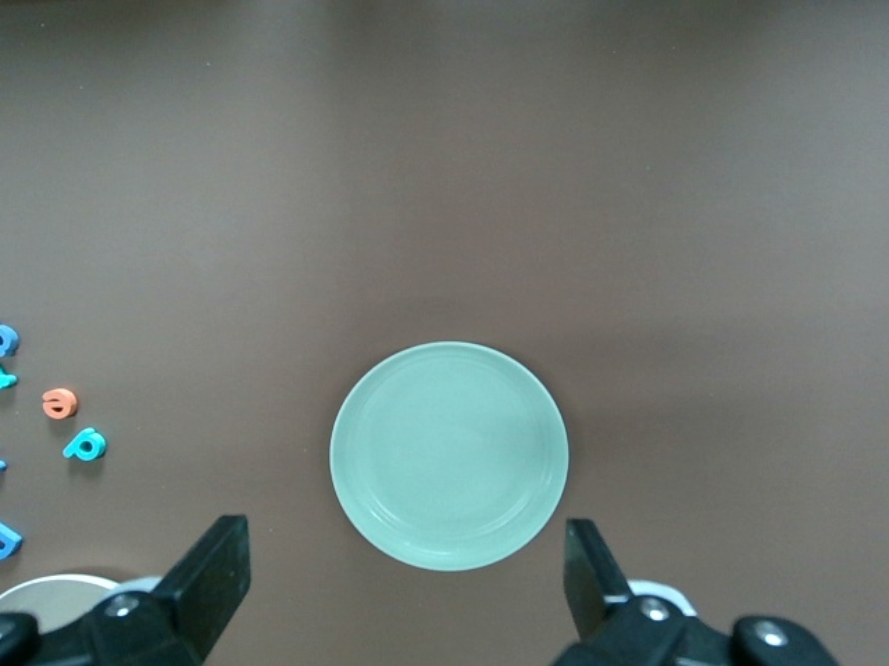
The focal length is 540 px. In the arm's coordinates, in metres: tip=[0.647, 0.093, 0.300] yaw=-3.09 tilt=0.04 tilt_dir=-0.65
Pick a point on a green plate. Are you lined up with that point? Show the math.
Green plate: pixel (449, 444)
Where the gripper would land: (443, 374)
Gap right in the image ≈ 0.005 m
Gap up in the image ≈ -0.062 m
Image right, in the arm's axes = (cos(yaw), sin(yaw)) = (cos(-3.09), sin(-3.09)) = (-0.999, -0.052)
Image up, in the arm's axes = (-sin(yaw), cos(yaw)) = (0.052, -0.999)
Move = gap right * image right + gap up * image up = 0.005 * (-0.999, -0.052) + (-0.062) * (0.052, -0.999) = (-0.008, 0.062) m
New position = tip + move = (0.647, 0.093) + (-0.008, 0.062) = (0.639, 0.155) m
Distance to move = sqrt((-0.008)^2 + 0.062^2) = 0.063 m
Lined up (within 0.02 m)? 0.063 >= 0.02, so no
